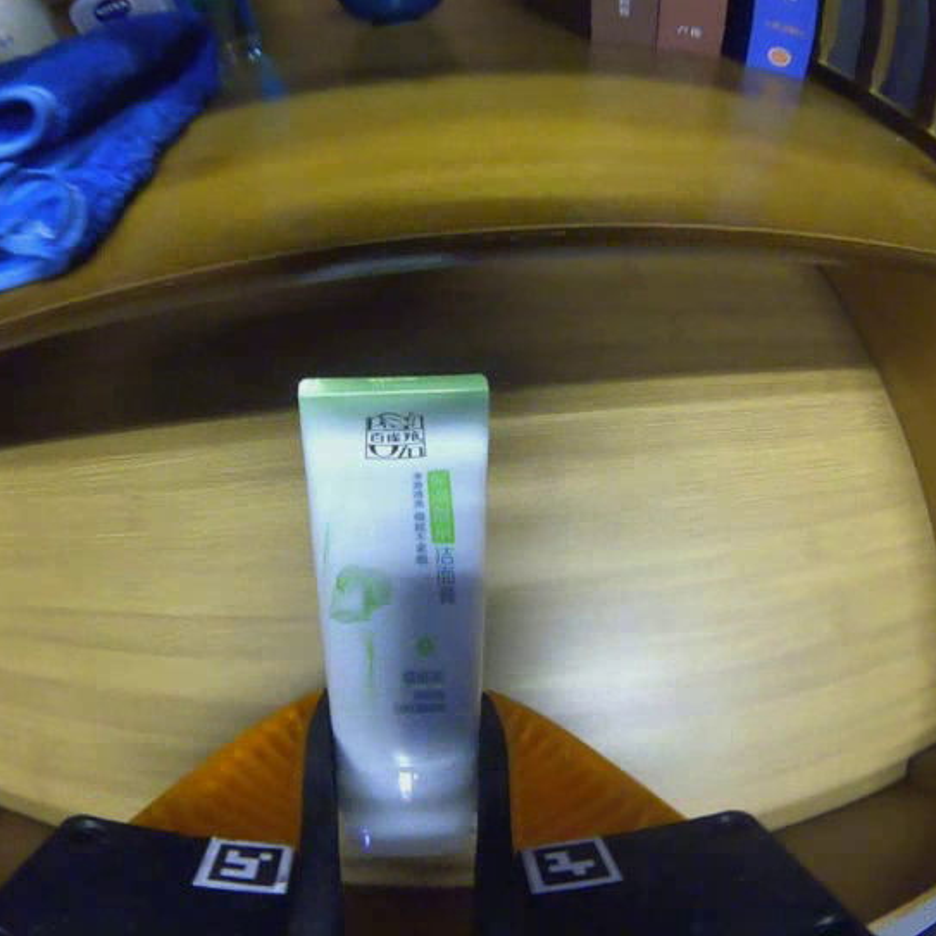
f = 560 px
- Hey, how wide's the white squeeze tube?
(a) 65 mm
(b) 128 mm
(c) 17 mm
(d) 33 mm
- (d) 33 mm
